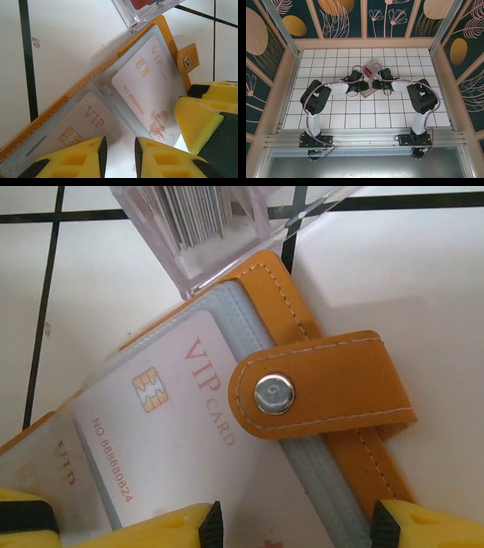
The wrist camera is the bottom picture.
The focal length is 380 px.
1. Which side of the fingers is the snap strap near [318, 383] on, and how far over? Use a full sentence.
The left-right offset of the snap strap near [318, 383] with respect to the end effector is 4 millimeters right.
2. How much do I need to move up or down, in my own frame, to center the gripper on the snap strap near [318, 383]? Use a full sentence.
The TCP, moving up or down in the tool frame to center on the snap strap near [318, 383], needs to go 33 millimeters up.
